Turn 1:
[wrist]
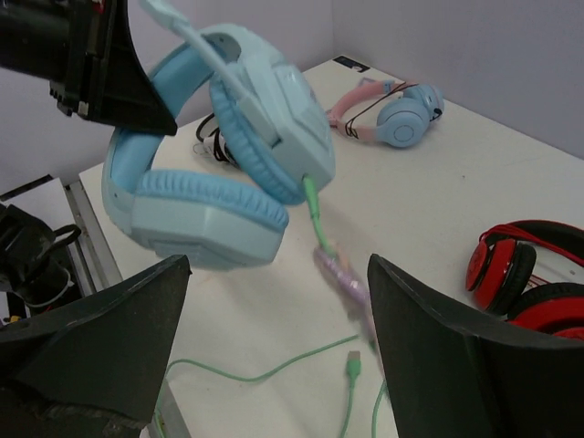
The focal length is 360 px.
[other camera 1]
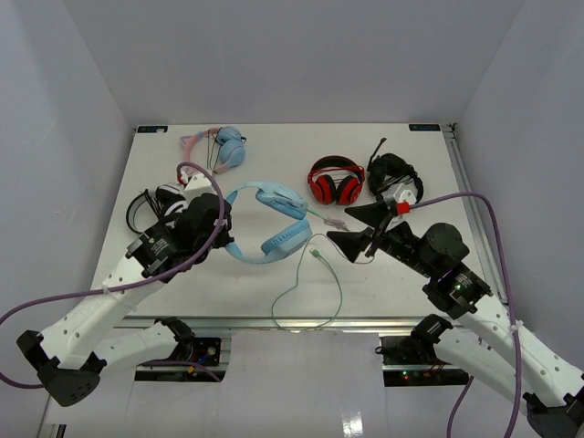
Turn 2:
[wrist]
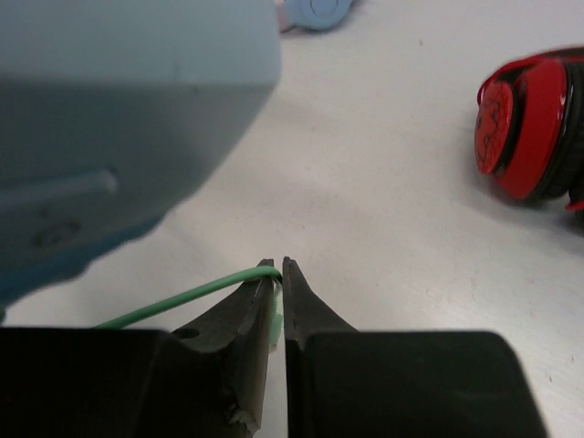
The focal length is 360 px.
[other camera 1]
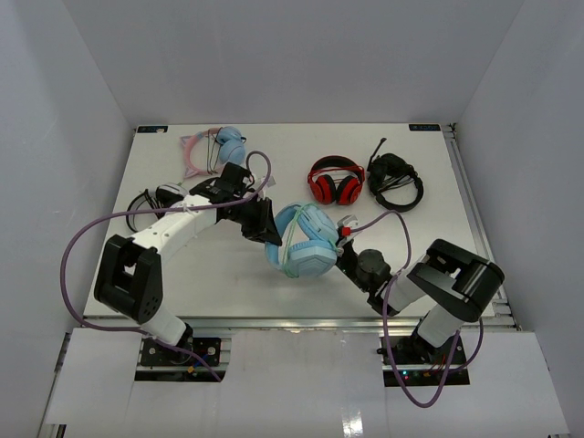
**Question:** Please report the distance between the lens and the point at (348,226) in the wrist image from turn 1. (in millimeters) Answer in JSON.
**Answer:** {"value_mm": 544}

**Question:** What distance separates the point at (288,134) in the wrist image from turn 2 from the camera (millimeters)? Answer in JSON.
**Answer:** {"value_mm": 322}

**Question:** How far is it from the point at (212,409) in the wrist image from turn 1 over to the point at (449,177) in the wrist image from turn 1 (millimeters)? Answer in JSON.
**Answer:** {"value_mm": 487}

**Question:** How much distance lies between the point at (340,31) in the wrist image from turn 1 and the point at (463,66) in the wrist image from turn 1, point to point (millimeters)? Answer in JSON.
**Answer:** {"value_mm": 357}

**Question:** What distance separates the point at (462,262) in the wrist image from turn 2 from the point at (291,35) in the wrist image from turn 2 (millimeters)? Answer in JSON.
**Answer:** {"value_mm": 339}

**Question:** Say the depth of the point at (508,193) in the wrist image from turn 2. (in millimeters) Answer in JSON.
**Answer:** {"value_mm": 245}

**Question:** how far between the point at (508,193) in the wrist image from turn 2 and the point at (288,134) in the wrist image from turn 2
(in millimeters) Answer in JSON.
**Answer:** {"value_mm": 181}

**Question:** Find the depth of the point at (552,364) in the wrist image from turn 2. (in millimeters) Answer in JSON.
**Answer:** {"value_mm": 182}

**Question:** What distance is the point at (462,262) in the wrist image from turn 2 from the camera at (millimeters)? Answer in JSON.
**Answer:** {"value_mm": 222}

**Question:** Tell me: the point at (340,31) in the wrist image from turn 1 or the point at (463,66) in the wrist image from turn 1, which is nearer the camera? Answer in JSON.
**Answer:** {"value": "point at (463,66) in the wrist image from turn 1"}

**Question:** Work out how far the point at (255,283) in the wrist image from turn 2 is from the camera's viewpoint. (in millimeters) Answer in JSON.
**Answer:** {"value_mm": 111}

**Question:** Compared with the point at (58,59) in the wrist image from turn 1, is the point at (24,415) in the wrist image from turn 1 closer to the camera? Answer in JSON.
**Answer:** {"value": true}

